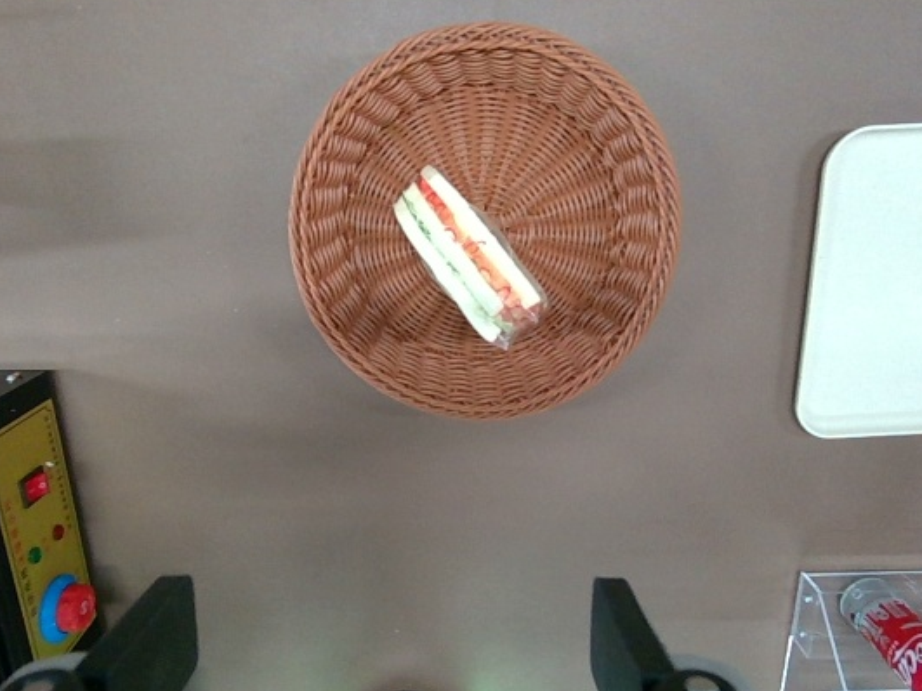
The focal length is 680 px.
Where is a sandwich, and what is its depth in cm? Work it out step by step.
Location: (467, 259)
Edge pixels: (436, 280), (497, 232)
Apparent size = sqrt((497 - 436)**2 + (280 - 232)**2) = 78 px
Real size ~ 5.5 cm
Distance from the camera = focal length * real size / apparent size = 680 * 5.5 / 78 = 47.9 cm
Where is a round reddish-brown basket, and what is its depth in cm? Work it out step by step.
Location: (344, 320)
Edge pixels: (484, 23), (484, 417)
Apparent size = 417 - 23 = 394 px
Real size ~ 29.1 cm
Distance from the camera = focal length * real size / apparent size = 680 * 29.1 / 394 = 50.2 cm
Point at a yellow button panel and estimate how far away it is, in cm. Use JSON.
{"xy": [37, 511], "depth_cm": 56.4}
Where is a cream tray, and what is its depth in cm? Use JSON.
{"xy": [914, 276], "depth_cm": 56.6}
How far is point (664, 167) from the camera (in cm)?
48.9
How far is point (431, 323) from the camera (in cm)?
57.2
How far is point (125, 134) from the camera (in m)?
0.54
